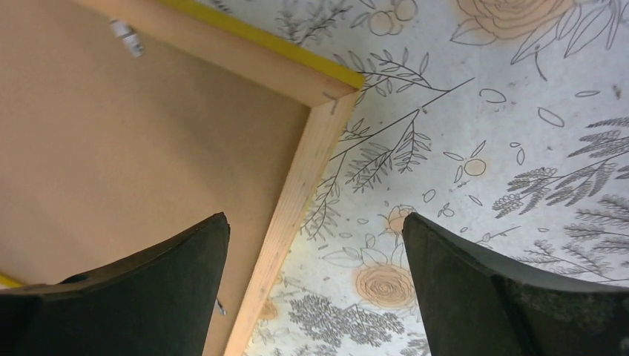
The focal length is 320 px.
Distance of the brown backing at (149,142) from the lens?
About 18.0 cm.

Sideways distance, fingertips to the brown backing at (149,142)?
Left 9.4 cm.

